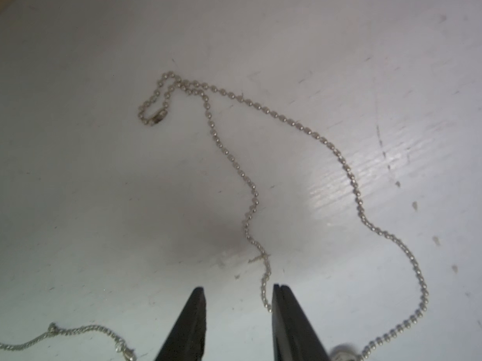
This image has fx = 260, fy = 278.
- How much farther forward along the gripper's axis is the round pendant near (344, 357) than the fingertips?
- 9mm
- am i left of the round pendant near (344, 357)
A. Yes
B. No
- A
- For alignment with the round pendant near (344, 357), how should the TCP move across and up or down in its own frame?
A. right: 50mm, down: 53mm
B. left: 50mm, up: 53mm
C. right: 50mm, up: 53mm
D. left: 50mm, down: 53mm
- A
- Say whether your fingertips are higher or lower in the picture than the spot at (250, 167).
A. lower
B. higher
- A
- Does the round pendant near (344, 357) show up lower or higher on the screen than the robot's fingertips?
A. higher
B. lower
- B
